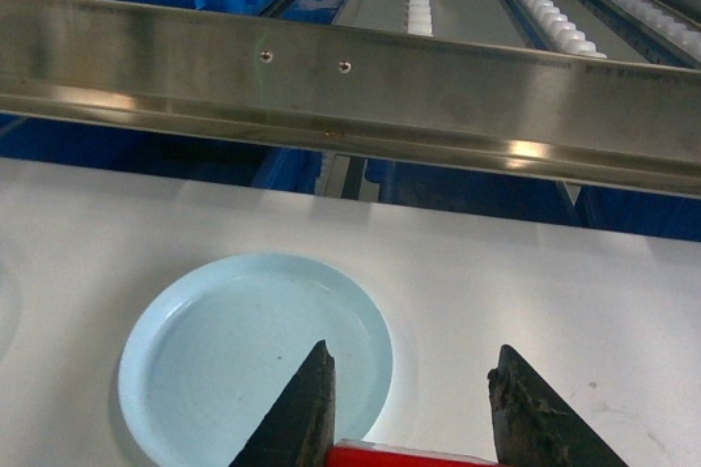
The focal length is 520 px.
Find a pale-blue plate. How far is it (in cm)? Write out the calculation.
Location: (221, 340)
Edge pixels: (120, 403), (384, 319)
Apparent span = sqrt((384 - 120)^2 + (403 - 319)^2) = 277 px
Actual span ≈ 18.3 cm
Depth = focal length * actual span / apparent span = 520 * 18.3 / 277 = 34.4 cm
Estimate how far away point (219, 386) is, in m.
0.355
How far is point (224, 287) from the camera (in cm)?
40.9
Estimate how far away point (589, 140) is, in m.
0.398
